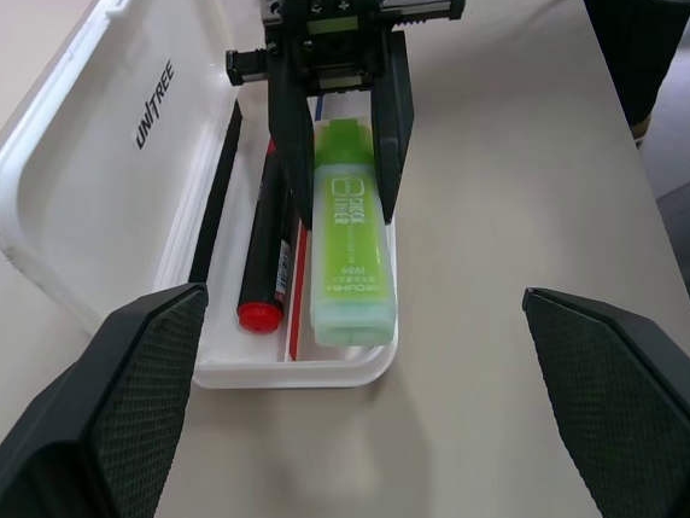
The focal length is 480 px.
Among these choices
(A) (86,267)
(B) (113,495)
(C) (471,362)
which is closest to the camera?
(B) (113,495)

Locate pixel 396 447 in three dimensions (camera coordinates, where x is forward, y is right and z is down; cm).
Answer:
(16.1, 1.7, 6.4)

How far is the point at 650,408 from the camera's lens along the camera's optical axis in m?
0.064

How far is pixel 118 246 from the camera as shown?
0.162m

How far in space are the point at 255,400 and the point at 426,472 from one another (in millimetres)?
68

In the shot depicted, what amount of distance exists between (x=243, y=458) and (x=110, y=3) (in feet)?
0.531

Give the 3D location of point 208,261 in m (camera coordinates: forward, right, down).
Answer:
(0.211, -0.061, 0.001)

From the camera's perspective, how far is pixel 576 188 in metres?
0.217

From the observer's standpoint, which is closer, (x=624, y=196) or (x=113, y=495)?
(x=113, y=495)

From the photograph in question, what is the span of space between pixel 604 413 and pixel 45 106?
0.147m

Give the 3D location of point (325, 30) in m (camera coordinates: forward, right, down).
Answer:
(0.173, -0.007, -0.083)

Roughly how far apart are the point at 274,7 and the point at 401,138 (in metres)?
0.066

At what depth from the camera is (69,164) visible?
13.8 cm

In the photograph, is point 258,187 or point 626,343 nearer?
point 626,343

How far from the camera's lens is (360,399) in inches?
6.84

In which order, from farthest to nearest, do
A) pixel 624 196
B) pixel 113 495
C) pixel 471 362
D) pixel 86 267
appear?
pixel 624 196 → pixel 471 362 → pixel 86 267 → pixel 113 495

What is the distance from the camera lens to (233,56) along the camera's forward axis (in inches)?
7.81

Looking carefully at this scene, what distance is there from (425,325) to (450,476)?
0.056m

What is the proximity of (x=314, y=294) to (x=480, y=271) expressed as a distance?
0.084 m

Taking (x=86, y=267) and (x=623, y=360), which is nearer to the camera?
(x=623, y=360)

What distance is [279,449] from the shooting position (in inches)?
6.55

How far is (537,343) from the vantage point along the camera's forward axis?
10.0 centimetres

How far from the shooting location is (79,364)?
66mm
